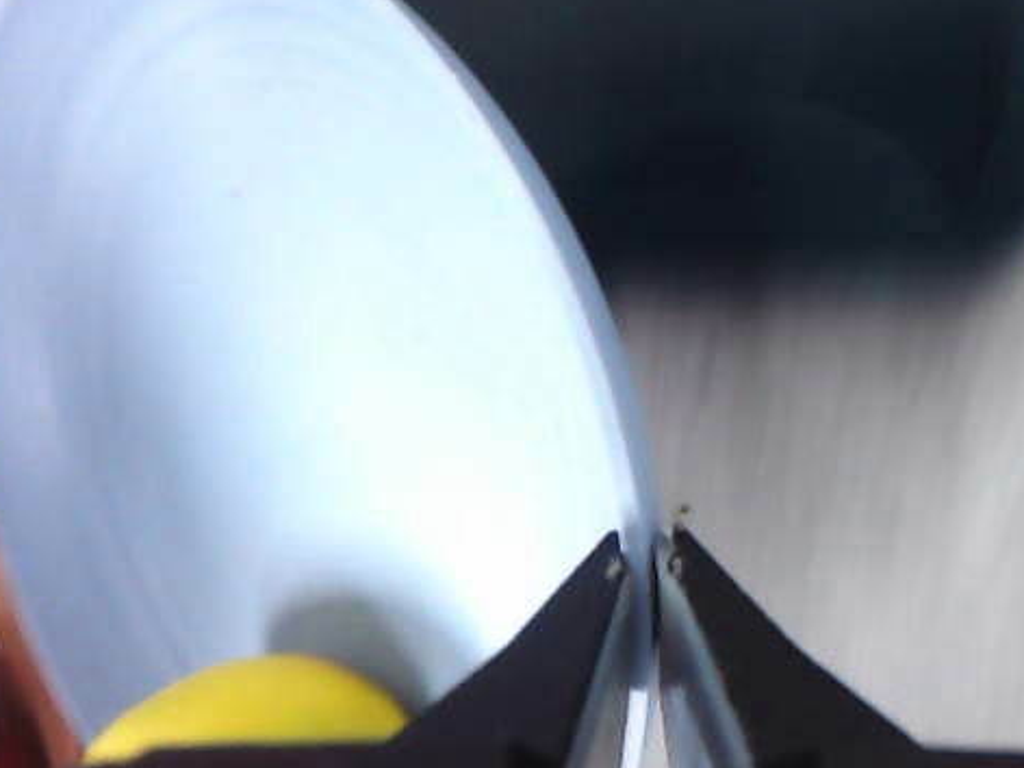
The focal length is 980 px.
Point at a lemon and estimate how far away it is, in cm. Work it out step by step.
Position in the image: (241, 708)
Opposite edges: (123, 715), (388, 693)
Span in the image = sqrt((388 - 123)**2 + (715 - 693)**2) = 266 px
Physical span ~ 4.8 cm
Depth = focal length * physical span / span in the image = 980 * 4.8 / 266 = 17.7 cm
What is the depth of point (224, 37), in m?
0.166
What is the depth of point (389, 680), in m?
0.192
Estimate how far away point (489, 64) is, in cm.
24.9
